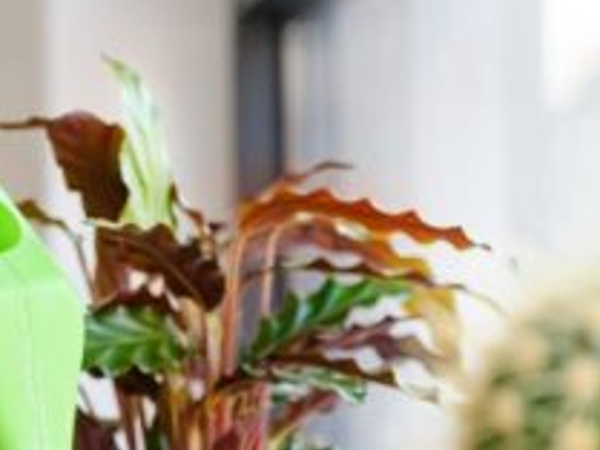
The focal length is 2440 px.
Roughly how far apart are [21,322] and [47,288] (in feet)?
0.07

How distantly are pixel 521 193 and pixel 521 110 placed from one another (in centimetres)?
5

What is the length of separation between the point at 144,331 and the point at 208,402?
0.05 m

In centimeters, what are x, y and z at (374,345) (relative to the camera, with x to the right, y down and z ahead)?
(3, 6, 116)

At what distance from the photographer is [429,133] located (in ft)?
5.27

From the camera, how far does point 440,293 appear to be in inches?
43.5

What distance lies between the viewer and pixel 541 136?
1.36 meters

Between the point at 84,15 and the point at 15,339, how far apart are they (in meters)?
1.10

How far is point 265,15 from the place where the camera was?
2.02 m

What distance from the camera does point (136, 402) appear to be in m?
1.21

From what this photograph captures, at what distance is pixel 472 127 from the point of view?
59.4 inches

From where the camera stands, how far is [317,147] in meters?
2.01

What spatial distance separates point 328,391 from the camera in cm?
119

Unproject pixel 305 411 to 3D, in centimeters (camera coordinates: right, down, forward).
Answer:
(0, 9, 122)

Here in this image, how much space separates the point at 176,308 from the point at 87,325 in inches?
2.9

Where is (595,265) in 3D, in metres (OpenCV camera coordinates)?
(0.05, 0.01, 0.46)

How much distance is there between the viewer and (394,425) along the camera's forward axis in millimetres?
1679
